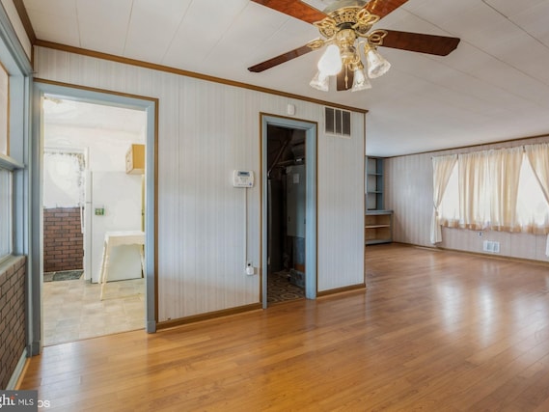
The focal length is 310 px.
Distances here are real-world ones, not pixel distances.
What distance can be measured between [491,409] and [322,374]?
1007 mm

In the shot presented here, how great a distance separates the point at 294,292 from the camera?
412cm

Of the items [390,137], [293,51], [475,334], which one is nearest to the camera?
[293,51]

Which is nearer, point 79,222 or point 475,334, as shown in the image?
point 475,334

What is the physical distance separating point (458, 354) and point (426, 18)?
98.9 inches

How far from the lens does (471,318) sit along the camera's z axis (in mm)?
3170

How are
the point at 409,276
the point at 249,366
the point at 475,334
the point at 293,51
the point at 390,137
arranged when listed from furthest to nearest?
the point at 390,137 > the point at 409,276 > the point at 475,334 > the point at 249,366 > the point at 293,51

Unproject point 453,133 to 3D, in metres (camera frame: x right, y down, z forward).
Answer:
(3.33, -1.34, 5.61)

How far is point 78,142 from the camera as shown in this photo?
4.98 metres

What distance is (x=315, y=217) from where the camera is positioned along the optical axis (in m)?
3.83

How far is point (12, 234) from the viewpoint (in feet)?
7.56

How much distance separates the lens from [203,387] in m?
2.03

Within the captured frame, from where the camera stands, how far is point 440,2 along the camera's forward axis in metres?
1.87

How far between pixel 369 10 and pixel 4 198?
8.53 feet

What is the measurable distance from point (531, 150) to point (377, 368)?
590cm

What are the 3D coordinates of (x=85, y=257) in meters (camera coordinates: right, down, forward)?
(-2.82, 0.76, 4.62)

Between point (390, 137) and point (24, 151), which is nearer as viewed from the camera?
point (24, 151)

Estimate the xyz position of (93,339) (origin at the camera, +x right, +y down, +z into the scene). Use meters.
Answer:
(-1.61, 1.18, 2.75)

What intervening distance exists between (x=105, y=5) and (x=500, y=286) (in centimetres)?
558

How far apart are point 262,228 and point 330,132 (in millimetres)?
1555

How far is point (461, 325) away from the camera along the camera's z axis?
300cm

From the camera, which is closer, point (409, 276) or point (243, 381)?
point (243, 381)

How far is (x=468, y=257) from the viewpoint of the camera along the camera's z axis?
6.68 meters
